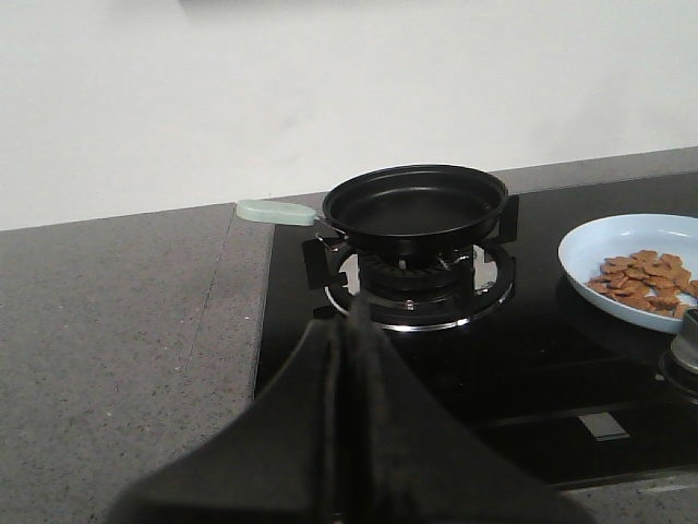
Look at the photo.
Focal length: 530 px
### what depth is point (654, 24) at
Point (654, 24) sits about 69.8 cm away.

### Now find how far point (351, 264) is from point (419, 190).
Around 10.4 cm.

### Point (351, 264) and point (623, 310): which one is nearer to the camera?
I'd say point (623, 310).

### Where along the depth axis is point (419, 190), counting from the camera?
Roughly 54.9 cm from the viewpoint.

### Please report the distance between the lens and point (467, 127).
Roughly 74.2 cm.

### Report the depth value at point (554, 27).
About 68.9 cm.

### How far do you reckon point (623, 310) is from point (87, 350)?
The distance is about 44.9 cm.

